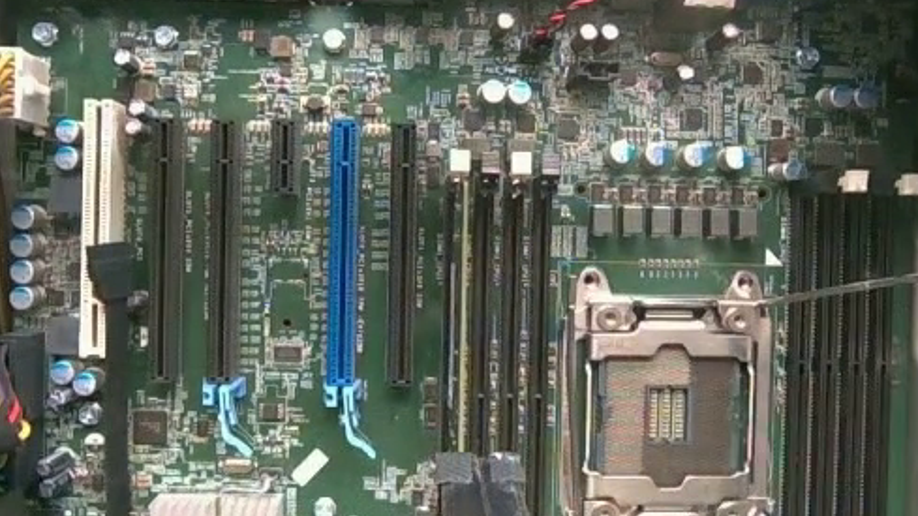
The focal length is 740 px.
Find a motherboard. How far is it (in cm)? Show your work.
Location: (447, 227)
Opposite edges: (19, 323), (792, 290)
Apparent size = sqrt((792 - 19)**2 + (323 - 290)**2) = 774 px
Real size ~ 27.6 cm
Depth = focal length * real size / apparent size = 740 * 27.6 / 774 = 26.4 cm
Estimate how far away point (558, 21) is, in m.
0.240
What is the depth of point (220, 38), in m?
0.260
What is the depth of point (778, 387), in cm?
26.8
